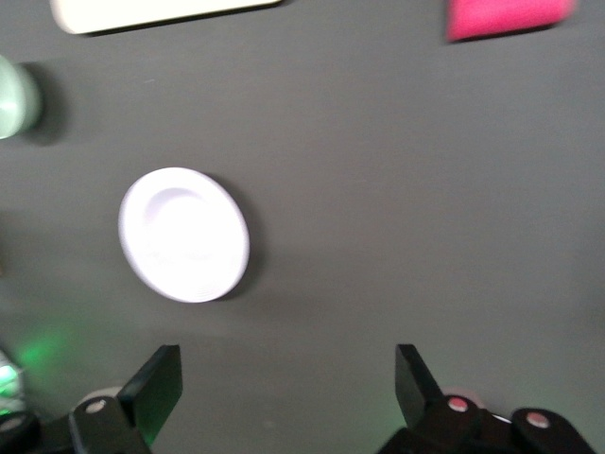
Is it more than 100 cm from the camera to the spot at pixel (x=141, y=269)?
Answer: No
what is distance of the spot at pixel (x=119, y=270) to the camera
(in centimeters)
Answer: Roughly 67.1 cm.
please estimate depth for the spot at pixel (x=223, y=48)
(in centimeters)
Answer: Approximately 51.2 cm.
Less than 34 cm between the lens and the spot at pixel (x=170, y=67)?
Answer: No
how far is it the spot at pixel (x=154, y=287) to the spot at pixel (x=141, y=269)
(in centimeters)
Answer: Close to 3.7 cm.
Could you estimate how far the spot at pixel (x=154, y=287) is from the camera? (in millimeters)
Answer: It's about 612 mm away.
